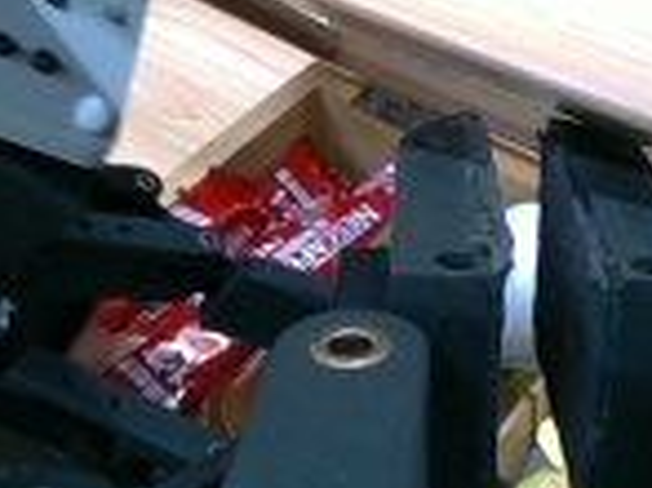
closer: pixel (73,281) or pixel (175,201): Pixel (73,281)
distance from camera to pixel (184,6): 539 millimeters
pixel (574,166) depth estimate: 90 millimeters
farther item, pixel (179,268) vs pixel (157,476): Pixel (179,268)
sensor-to-pixel (290,144) distance: 361 millimeters
